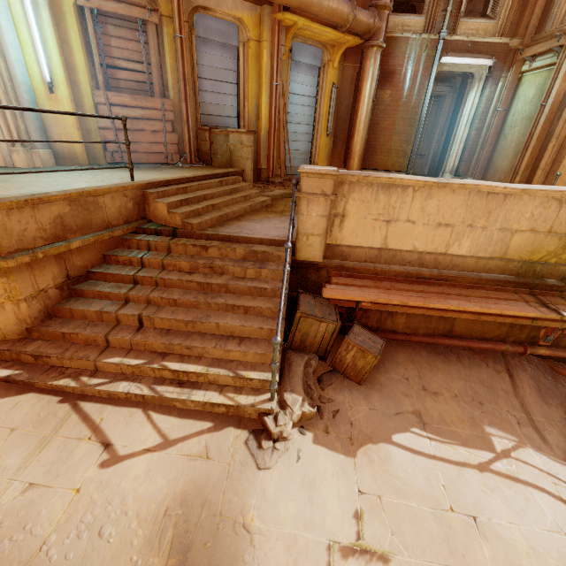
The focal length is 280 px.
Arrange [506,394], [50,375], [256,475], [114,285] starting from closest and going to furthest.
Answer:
[256,475] < [50,375] < [114,285] < [506,394]

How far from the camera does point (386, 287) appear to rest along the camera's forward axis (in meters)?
4.71

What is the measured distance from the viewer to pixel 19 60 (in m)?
5.30

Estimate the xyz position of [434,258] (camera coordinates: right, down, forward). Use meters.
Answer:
(2.59, -0.41, 4.82)

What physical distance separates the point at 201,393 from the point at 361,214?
3.57m

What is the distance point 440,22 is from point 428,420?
11660mm

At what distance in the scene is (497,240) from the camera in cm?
461

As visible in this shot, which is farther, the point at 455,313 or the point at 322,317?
the point at 455,313

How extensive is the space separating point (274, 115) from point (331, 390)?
26.2ft

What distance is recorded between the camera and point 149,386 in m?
3.70

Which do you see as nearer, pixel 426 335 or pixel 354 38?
pixel 426 335

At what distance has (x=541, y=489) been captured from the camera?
11.9ft

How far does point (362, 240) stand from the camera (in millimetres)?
4797

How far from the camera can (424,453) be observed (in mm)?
3719

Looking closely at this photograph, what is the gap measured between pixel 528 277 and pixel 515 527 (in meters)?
3.65

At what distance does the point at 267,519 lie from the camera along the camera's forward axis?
9.19 ft

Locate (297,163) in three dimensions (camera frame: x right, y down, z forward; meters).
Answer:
(0.53, -4.39, 10.38)

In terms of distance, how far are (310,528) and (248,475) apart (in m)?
0.79

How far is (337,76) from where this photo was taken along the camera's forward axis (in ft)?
31.4

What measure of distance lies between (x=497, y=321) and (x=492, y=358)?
91cm

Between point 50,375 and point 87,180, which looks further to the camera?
point 87,180

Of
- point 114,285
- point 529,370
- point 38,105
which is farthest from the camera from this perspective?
point 38,105

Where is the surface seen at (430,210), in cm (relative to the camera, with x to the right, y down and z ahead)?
(233, -115, 448)
